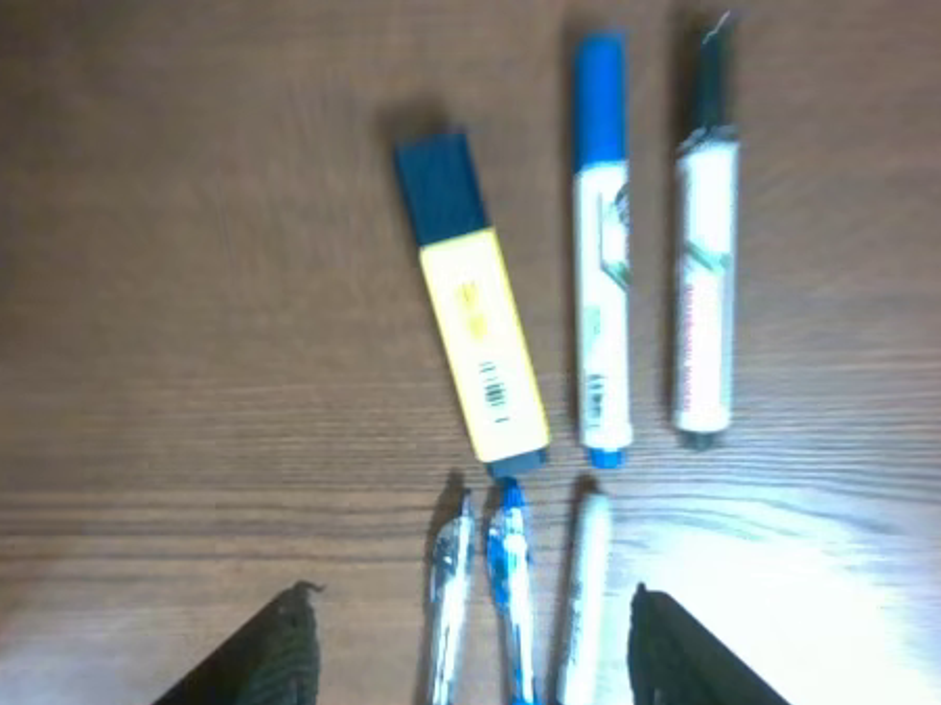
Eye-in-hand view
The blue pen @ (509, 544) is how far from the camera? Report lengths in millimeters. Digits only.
247
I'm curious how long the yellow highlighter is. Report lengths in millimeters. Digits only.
113
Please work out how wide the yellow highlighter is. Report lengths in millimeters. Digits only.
26
